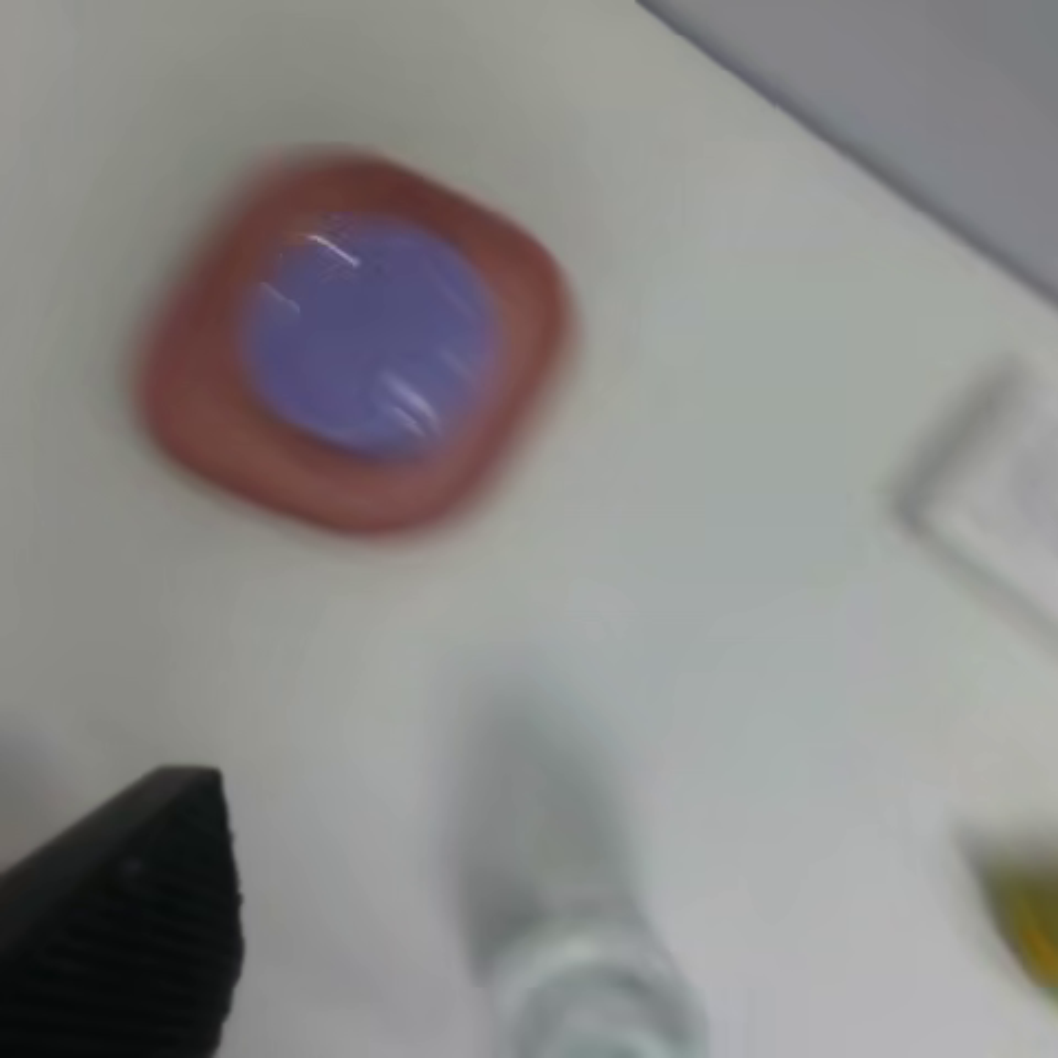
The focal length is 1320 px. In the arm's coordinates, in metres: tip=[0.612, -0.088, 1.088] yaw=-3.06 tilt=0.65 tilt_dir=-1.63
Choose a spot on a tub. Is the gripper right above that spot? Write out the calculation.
Tub: pixel (371, 338)
Spot straight below the gripper: (600, 883)
Gap right in the image: about -0.083 m
Gap up in the image: about 0.180 m
Image right, in the arm's axes = (cos(yaw), sin(yaw)) = (cos(-3.06), sin(-3.06)) = (-0.997, -0.082)
Image up, in the arm's axes = (-sin(yaw), cos(yaw)) = (0.082, -0.997)
Move = gap right * image right + gap up * image up = -0.083 * (-0.997, -0.082) + 0.180 * (0.082, -0.997) = (0.098, -0.173) m
New position = tip + move = (0.612, -0.088) + (0.098, -0.173) = (0.710, -0.261) m
Length of the move = sqrt(0.098^2 + (-0.173)^2) = 0.199 m
Lined up (within 0.02 m)? 0.199 >= 0.02, so no
